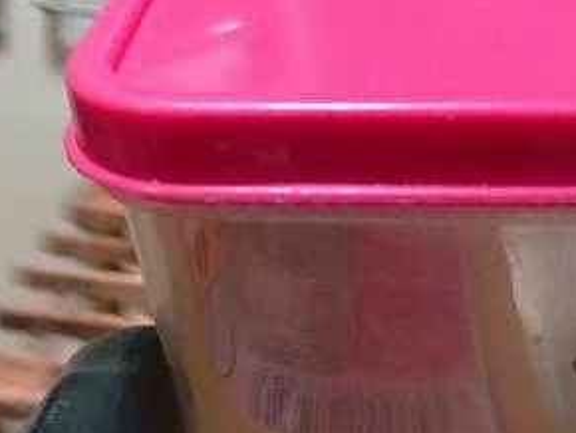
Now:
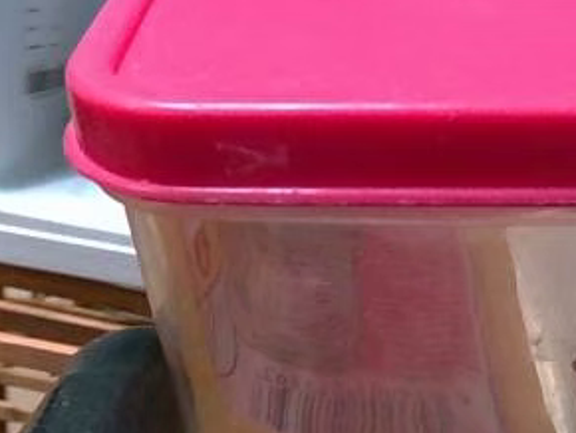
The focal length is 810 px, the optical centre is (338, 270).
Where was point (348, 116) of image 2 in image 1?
moved
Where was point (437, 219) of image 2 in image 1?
moved
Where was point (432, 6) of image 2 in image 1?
moved
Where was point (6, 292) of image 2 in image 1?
hidden
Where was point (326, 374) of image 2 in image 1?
moved
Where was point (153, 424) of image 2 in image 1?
on the gripper
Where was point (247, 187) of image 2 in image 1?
moved
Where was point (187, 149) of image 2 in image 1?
on the gripper
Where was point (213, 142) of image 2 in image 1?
on the gripper
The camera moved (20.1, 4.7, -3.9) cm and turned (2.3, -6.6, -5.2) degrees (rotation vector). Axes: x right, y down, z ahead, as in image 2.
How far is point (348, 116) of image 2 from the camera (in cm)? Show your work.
Match in image 1: it moved, so can't triangulate
Estimated depth ≈ 6.3 cm
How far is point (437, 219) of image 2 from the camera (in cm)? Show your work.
Match in image 1: it moved, so can't triangulate
Estimated depth ≈ 6.7 cm
